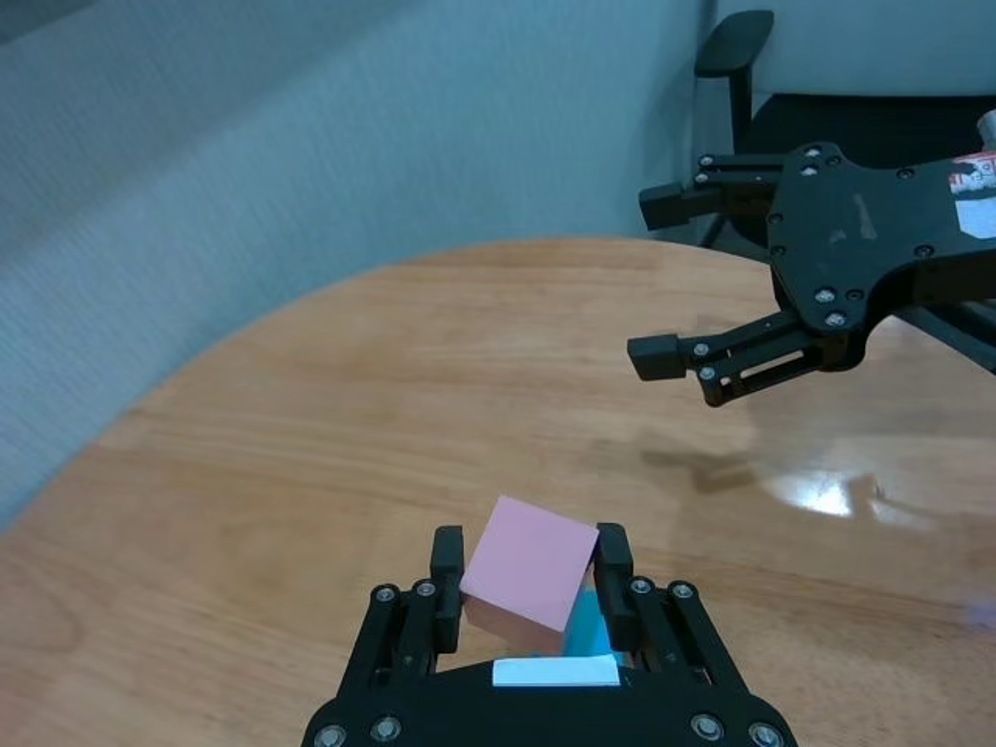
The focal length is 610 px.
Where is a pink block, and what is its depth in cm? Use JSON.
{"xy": [529, 565], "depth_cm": 16.3}
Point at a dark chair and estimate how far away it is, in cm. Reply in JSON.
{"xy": [732, 45], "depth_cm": 97.0}
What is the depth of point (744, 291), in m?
0.372
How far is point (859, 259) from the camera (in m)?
0.198
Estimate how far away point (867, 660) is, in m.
0.229
